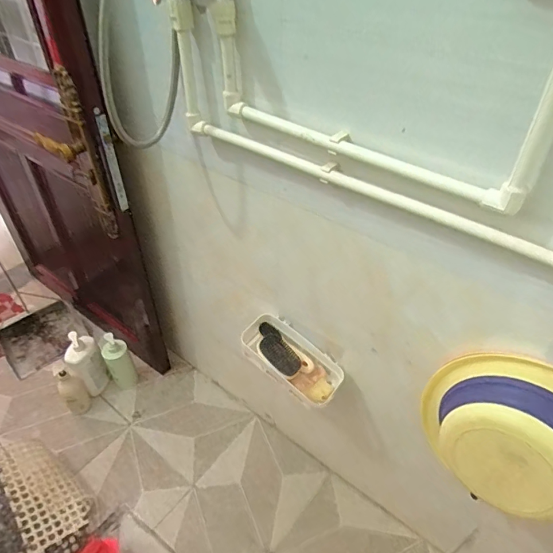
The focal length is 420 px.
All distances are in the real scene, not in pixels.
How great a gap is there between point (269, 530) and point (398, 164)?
1.01m

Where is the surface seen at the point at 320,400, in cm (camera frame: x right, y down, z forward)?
(9.7, 27.4, 92.7)

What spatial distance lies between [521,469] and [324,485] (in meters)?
0.70

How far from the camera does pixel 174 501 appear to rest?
1200 millimetres

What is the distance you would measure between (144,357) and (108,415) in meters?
0.22

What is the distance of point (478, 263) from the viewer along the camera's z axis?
0.65 meters

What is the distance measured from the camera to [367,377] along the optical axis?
908 mm

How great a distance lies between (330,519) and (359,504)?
100 millimetres

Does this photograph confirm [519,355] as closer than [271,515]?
Yes

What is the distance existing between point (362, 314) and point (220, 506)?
0.72 meters

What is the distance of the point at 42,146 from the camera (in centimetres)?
100.4

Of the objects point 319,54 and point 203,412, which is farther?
point 203,412

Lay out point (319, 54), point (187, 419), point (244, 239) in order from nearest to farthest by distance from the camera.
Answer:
point (319, 54)
point (244, 239)
point (187, 419)

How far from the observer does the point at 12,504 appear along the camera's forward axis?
103.5 cm

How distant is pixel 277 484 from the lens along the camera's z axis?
120.6cm

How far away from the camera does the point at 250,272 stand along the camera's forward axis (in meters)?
1.09

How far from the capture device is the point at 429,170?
58.2 centimetres

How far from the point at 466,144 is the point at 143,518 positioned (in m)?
1.22

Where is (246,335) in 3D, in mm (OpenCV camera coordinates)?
(-73, 142, 1012)

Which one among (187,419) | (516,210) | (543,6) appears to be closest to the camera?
(543,6)

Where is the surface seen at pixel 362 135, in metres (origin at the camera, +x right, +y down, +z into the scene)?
(0.131, -0.216, 0.640)

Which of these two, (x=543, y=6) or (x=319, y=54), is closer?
(x=543, y=6)

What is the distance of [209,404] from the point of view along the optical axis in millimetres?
1397
